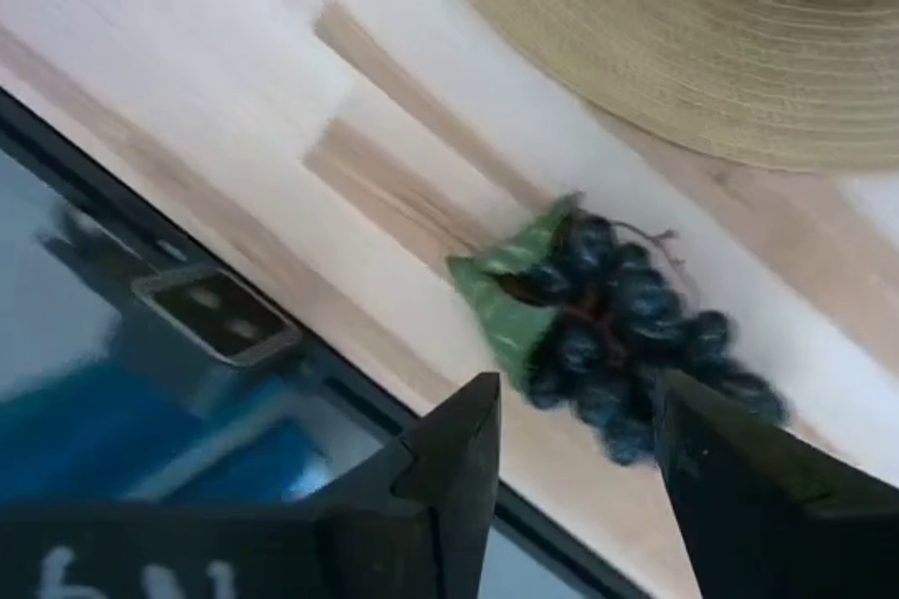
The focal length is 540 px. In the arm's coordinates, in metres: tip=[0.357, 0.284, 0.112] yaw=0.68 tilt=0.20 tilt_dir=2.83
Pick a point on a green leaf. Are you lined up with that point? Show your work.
Green leaf: pixel (515, 328)
Spot straight below the gripper: (584, 308)
Gap right in the image ≈ -0.025 m
Gap up in the image ≈ -0.008 m
Image right, in the arm's axes = (cos(yaw), sin(yaw)) = (cos(0.68), sin(0.68)) = (0.778, 0.629)
Image up, in the arm's axes = (-sin(yaw), cos(yaw)) = (-0.629, 0.778)
Move = gap right * image right + gap up * image up = -0.025 * (0.778, 0.629) + (-0.008) * (-0.629, 0.778) = (-0.014, -0.022) m
Goal = tip + move = (0.357, 0.284) + (-0.014, -0.022) = (0.343, 0.262) m
Distance to move = sqrt((-0.014)^2 + (-0.022)^2) = 0.026 m
Lined up (within 0.02 m)? 0.026 >= 0.02, so no
